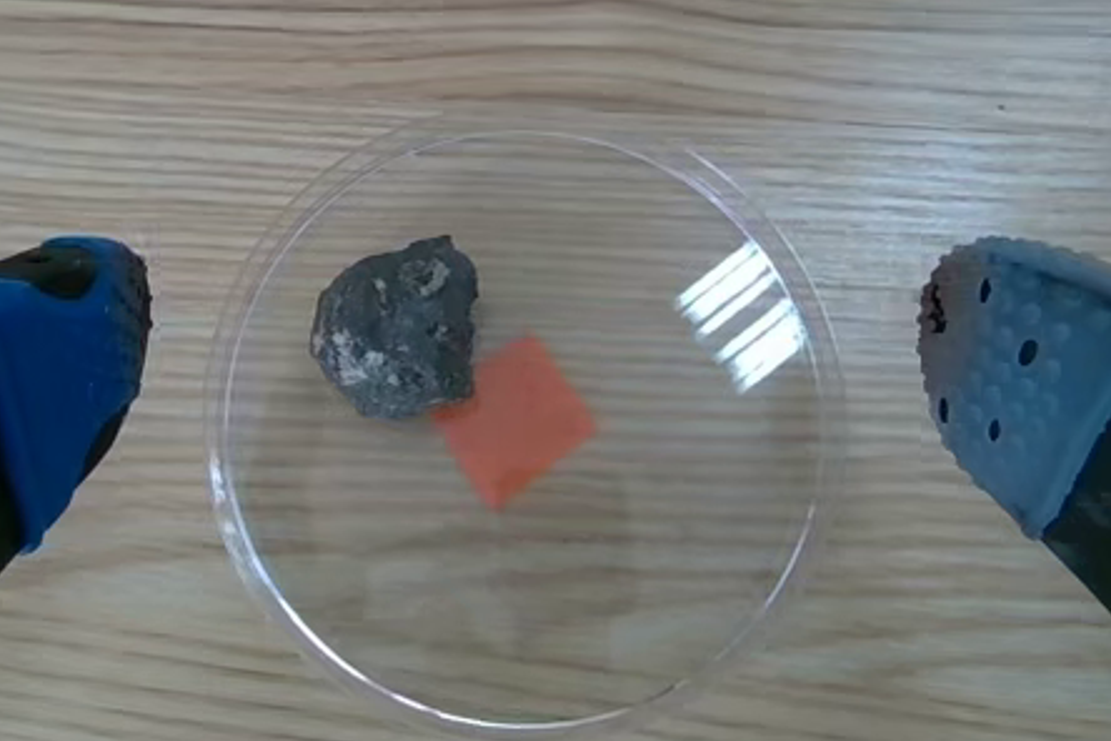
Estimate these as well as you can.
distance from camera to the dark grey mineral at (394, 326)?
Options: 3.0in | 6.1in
6.1in
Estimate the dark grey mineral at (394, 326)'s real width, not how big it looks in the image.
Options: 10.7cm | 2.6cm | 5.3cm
2.6cm
